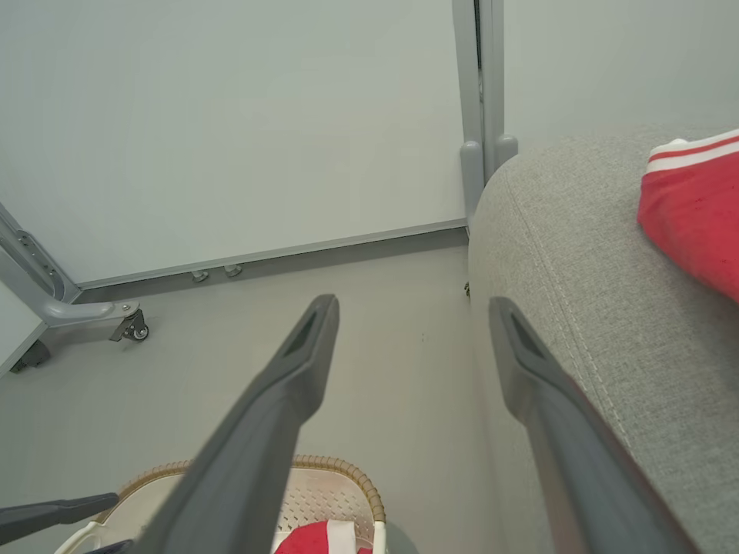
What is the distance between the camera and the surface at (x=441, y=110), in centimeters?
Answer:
66.3 cm.
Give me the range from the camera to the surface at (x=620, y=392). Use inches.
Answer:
6.5 in.
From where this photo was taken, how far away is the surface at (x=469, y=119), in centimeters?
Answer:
66.9 cm.
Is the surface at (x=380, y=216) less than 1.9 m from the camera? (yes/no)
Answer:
Yes.
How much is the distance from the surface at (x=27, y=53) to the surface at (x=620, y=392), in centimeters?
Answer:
94.1 cm.
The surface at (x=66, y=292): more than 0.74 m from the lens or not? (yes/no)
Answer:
Yes.
